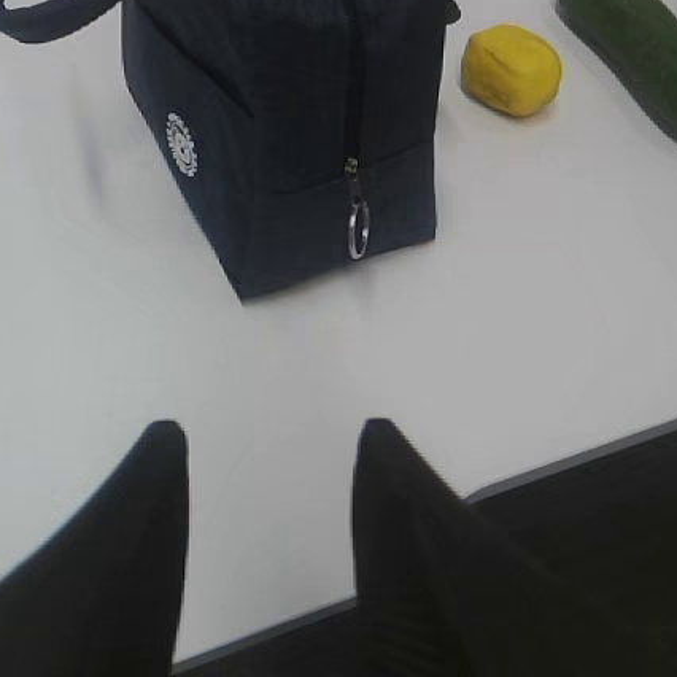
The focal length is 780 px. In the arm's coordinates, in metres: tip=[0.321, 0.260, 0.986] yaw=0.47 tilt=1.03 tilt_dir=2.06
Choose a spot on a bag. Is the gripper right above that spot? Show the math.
Bag: at (283, 34)
Spot straight below the gripper: below the image
Gap right in the image ≈ 0.005 m
Gap up in the image ≈ 0.242 m
Image right, in the arm's axes = (cos(yaw), sin(yaw)) = (cos(0.47), sin(0.47)) = (0.892, 0.453)
Image up, in the arm's axes = (-sin(yaw), cos(yaw)) = (-0.453, 0.892)
Move = gap right × image right + gap up × image up = 0.005 × (0.892, 0.453) + 0.242 × (-0.453, 0.892) = (-0.105, 0.218) m
New position = tip + move = (0.321, 0.260) + (-0.105, 0.218) = (0.216, 0.478) m
Length of the move = √((-0.105)² + 0.218²) = 0.242 m
Lined up (within 0.02 m)? 0.242 ≥ 0.02, so no
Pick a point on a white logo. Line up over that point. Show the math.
White logo: at (178, 135)
Spot straight below the gripper: below the image
Gap right in the image ≈ -0.056 m
Gap up in the image ≈ 0.296 m
Image right, in the arm's axes = (cos(yaw), sin(yaw)) = (cos(0.47), sin(0.47)) = (0.892, 0.453)
Image up, in the arm's axes = (-sin(yaw), cos(yaw)) = (-0.453, 0.892)
Move = gap right × image right + gap up × image up = -0.056 × (0.892, 0.453) + 0.296 × (-0.453, 0.892) = (-0.184, 0.239) m
New position = tip + move = (0.321, 0.260) + (-0.184, 0.239) = (0.137, 0.499) m
Length of the move = √((-0.184)² + 0.239²) = 0.302 m
Lined up to begin with (within 0.02 m)? 0.302 ≥ 0.02, so no
